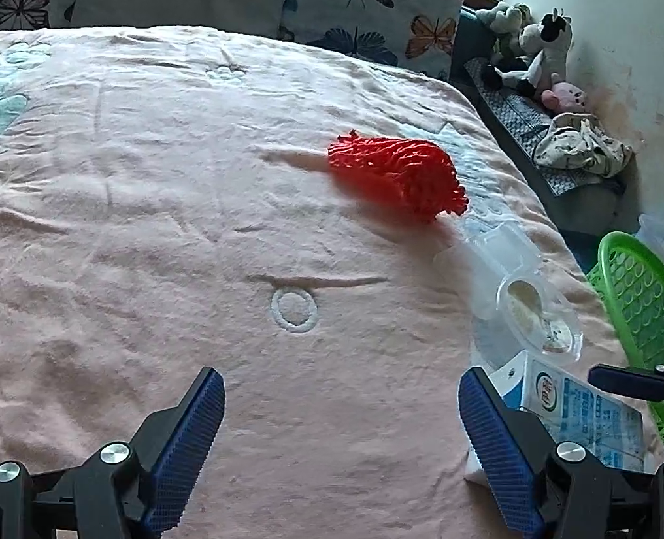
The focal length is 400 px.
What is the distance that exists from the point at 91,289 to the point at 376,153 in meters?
0.21

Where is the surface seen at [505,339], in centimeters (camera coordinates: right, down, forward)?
(11.6, 4.7, 24.8)

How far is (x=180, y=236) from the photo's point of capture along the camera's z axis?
0.722ft

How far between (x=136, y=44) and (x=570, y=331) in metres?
0.50

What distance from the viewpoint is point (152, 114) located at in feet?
0.95

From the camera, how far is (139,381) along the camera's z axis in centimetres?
16.1

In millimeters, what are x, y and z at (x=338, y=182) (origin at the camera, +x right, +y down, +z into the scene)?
(5, -65, 297)

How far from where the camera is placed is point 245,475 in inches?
5.92

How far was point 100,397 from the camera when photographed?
0.493 feet

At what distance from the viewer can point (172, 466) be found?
77mm

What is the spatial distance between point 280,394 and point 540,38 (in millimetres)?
1374

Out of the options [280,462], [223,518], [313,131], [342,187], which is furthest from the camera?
[313,131]

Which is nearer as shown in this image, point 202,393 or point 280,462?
point 202,393

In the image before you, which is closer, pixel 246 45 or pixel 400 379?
pixel 400 379

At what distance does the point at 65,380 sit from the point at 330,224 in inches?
7.31

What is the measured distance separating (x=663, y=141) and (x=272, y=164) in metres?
1.14

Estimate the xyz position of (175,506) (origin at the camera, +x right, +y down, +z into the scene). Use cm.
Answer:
(-3.5, 5.3, 7.4)

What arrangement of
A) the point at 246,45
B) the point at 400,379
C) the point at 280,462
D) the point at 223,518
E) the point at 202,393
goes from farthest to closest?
the point at 246,45, the point at 400,379, the point at 280,462, the point at 223,518, the point at 202,393

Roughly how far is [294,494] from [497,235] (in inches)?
8.86

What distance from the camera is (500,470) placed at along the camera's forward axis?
0.271ft

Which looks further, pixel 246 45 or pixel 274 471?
pixel 246 45

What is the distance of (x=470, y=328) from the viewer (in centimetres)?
24.5

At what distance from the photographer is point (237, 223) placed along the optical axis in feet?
0.79
